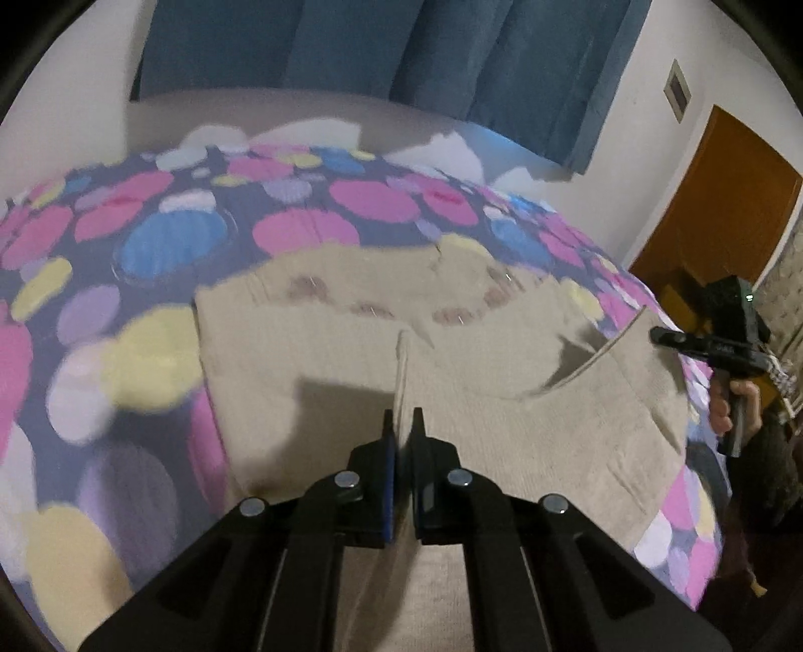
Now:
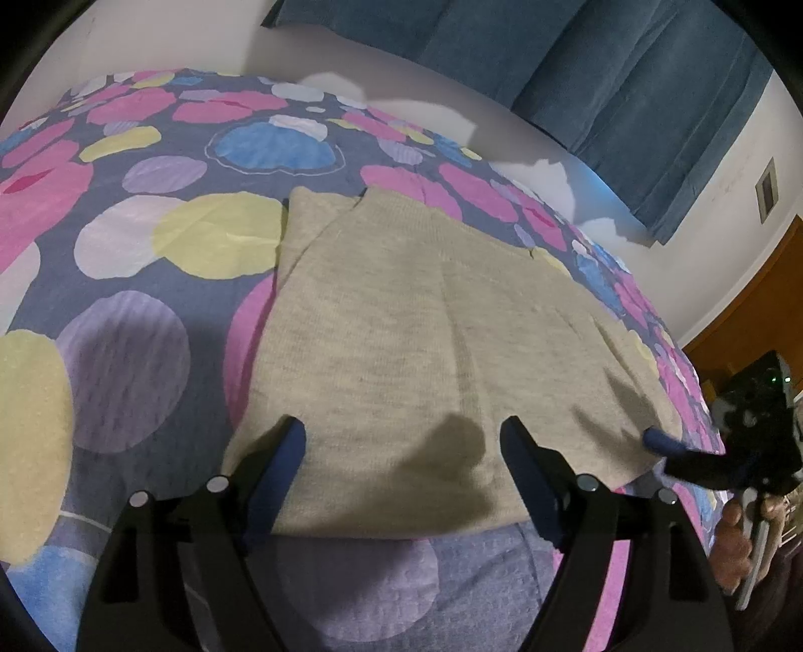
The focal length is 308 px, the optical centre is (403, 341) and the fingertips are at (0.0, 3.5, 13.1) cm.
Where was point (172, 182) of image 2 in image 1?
[96, 318]
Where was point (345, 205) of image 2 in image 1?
[242, 288]
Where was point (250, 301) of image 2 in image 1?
[197, 417]
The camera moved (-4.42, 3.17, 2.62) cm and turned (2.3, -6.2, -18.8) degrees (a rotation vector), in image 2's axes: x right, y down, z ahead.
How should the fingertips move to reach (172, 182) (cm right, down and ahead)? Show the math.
In image 1: (96, 318)
Lens distortion: too large to triangulate
Estimated depth ≈ 16.1 cm
Right of the camera ≈ -17.6 cm
Down from the camera ≈ -12.1 cm
From the fingertips = (right, down, depth) − fingertips = (-17.6, -12.1, 16.1) − (0.0, 3.5, 13.1) = (-17.6, -15.6, 3.0) cm
Is that point where the fingertips would close? no
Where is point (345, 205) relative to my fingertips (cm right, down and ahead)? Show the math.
In image 1: (242, 288)
Lens distortion: large, but it mostly cancels out here
Without the rotation = (242, 288) rotated by (-2.3, 6.2, 18.8) degrees = (305, 261)
Disparity in y = 261 − 205 = 56 px
Pixels from centre = 261 − 341 = -80 px
Depth = (focal length × move down − pixels from centre × move ahead) / disparity = (308 × 3.17 − (-80) × 2.62) / 56 = (976.36 − (-209.6)) / 56 = 1185.96 / 56 = 21.2 cm
Right of the camera ≈ -4.4 cm
Down from the camera ≈ -10.1 cm
From the fingertips = (right, down, depth) − fingertips = (-4.4, -10.1, 21.2) − (0.0, 3.5, 13.1) = (-4.4, -13.6, 8.1) cm
Is that point where the fingertips would close? no
